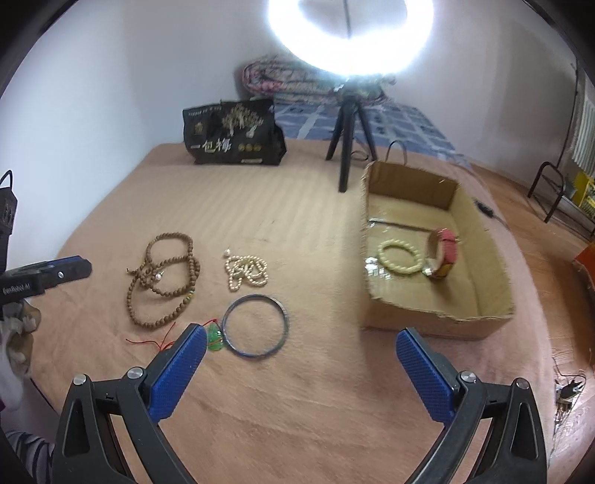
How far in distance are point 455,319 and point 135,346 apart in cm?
32.8

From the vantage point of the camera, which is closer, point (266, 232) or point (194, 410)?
point (194, 410)

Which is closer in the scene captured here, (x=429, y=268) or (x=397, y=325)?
(x=397, y=325)

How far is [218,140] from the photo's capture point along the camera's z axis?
43.5 cm

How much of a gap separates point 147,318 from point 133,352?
0.153 feet

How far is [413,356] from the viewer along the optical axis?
0.276 feet

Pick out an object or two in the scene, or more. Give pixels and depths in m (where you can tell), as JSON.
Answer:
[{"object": "bed", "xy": [298, 410], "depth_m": 0.169}, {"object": "green pendant", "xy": [215, 336], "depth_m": 0.215}, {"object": "bangle", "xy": [256, 326]}, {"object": "box", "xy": [480, 317]}]

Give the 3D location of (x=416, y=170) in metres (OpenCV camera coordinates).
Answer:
(0.190, -0.143, 0.316)

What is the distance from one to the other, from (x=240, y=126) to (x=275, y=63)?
2.522 ft

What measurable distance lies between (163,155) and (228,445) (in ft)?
2.334

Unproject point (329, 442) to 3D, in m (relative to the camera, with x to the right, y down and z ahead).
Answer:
(0.026, 0.156, 0.148)

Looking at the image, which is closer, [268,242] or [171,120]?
[268,242]

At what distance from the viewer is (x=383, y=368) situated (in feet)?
0.621

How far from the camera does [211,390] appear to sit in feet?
0.588

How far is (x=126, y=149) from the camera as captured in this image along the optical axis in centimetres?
46.9

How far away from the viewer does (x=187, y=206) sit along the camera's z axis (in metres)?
0.368

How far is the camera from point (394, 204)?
1.120 feet

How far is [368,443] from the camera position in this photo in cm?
14.3
